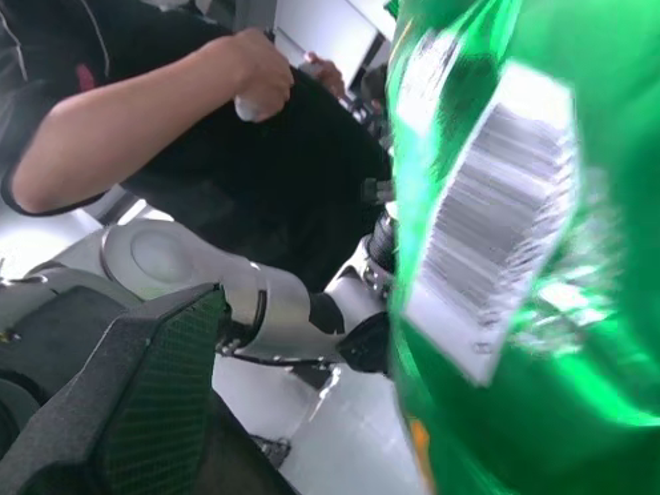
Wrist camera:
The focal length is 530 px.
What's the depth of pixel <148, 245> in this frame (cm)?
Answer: Maybe 33.0 centimeters.
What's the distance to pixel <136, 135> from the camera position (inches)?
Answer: Its depth is about 24.0 inches.
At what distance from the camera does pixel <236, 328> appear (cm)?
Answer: Roughly 36.1 centimeters.
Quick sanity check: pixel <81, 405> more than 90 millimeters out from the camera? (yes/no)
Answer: No.
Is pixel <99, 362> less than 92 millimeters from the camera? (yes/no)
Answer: Yes.
